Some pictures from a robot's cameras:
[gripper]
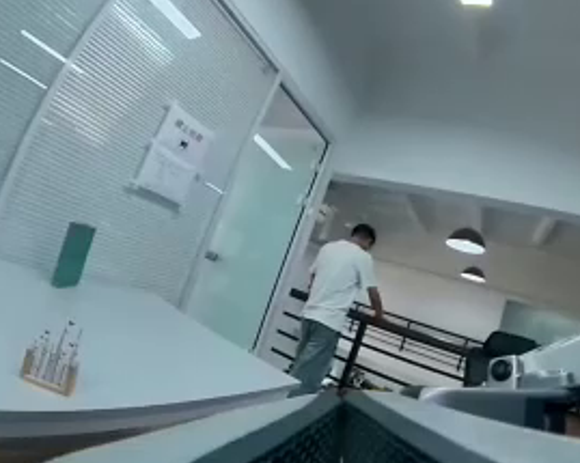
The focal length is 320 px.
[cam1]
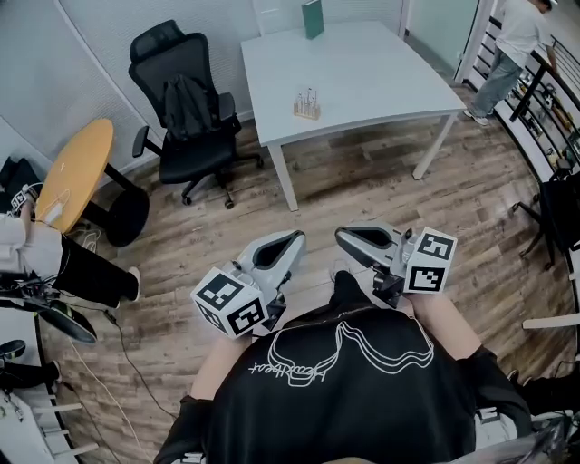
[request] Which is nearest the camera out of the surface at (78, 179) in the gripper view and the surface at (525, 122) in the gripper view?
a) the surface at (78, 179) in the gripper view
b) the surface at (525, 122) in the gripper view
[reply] a
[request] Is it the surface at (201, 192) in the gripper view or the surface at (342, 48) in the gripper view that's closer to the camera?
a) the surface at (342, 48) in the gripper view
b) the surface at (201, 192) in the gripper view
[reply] b
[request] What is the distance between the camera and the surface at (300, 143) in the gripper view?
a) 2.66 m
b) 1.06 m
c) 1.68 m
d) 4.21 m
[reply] a
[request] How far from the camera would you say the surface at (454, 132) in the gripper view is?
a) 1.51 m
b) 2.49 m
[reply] b
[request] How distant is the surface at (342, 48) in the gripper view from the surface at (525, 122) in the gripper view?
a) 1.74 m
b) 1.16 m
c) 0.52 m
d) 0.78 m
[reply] a
